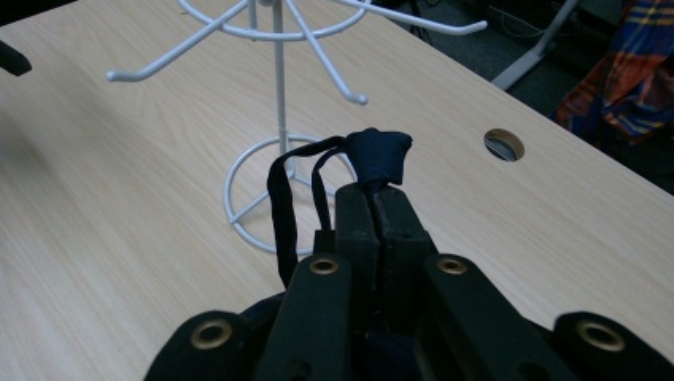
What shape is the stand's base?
The stand's base is a round ring.

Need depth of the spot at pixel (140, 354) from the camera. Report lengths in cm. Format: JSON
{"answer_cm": 26.1}

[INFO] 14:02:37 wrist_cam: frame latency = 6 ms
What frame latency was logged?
6 ms

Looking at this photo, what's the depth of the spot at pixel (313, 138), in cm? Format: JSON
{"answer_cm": 37.9}

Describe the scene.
A dark gripper reaches over a light wood-grain table, with a bunched piece of navy fabric at its tips. A white wire stand with several arms is on the table. Beyond the table's edge, an orange and blue patterned cloth is visible.

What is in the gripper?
A dark navy strappy cloth

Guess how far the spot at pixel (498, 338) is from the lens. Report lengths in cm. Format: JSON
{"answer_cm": 5.3}

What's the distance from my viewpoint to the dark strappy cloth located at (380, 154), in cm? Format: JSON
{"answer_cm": 11.6}

